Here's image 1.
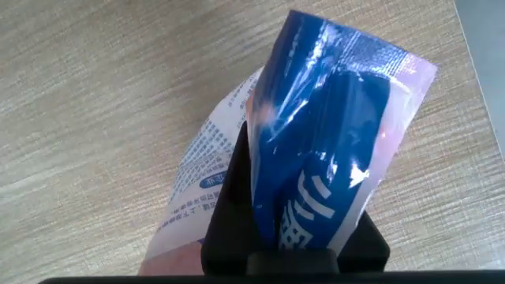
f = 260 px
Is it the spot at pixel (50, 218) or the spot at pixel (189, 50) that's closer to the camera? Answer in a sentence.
Comparing the spot at pixel (50, 218) with the spot at pixel (189, 50), the nearer to the camera is the spot at pixel (189, 50).

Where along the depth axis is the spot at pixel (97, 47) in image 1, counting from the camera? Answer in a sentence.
The spot at pixel (97, 47) in image 1 has a depth from the camera of 177 millimeters.

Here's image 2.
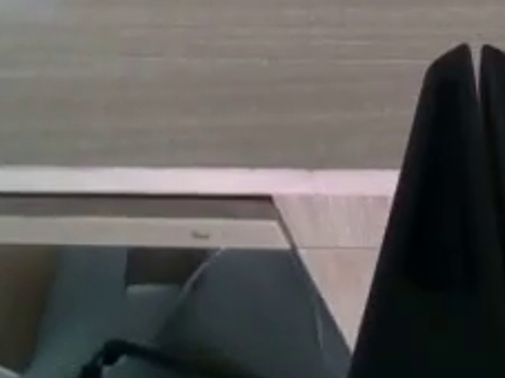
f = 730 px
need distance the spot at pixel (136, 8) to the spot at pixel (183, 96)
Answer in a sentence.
As the crow flies, the spot at pixel (136, 8) to the spot at pixel (183, 96) is 73 millimeters.

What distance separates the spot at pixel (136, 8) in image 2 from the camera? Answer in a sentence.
Along the camera's viewing axis, the spot at pixel (136, 8) in image 2 is 450 millimeters out.

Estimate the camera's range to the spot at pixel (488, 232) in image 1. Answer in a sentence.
The picture puts the spot at pixel (488, 232) in image 1 at a depth of 183 millimeters.

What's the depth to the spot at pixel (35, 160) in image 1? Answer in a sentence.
Measured from the camera, the spot at pixel (35, 160) in image 1 is 194 millimeters away.

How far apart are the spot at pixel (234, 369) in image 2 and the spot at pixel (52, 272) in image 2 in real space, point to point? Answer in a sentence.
The 3D distance between the spot at pixel (234, 369) in image 2 and the spot at pixel (52, 272) in image 2 comes to 348 millimeters.

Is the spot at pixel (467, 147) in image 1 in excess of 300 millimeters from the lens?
no

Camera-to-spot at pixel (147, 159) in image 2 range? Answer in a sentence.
Along the camera's viewing axis, the spot at pixel (147, 159) in image 2 is 404 millimeters out.

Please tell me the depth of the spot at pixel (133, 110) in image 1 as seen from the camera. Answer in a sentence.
Relative to the camera, the spot at pixel (133, 110) in image 1 sits at a depth of 182 millimeters.

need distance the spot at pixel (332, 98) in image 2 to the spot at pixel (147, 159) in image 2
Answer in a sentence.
The estimated distance from the spot at pixel (147, 159) in image 2 to the spot at pixel (332, 98) in image 2 is 103 millimeters.

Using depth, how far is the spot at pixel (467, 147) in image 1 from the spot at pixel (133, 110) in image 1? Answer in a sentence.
From the spot at pixel (467, 147) in image 1 to the spot at pixel (133, 110) in image 1 it is 231 millimeters.

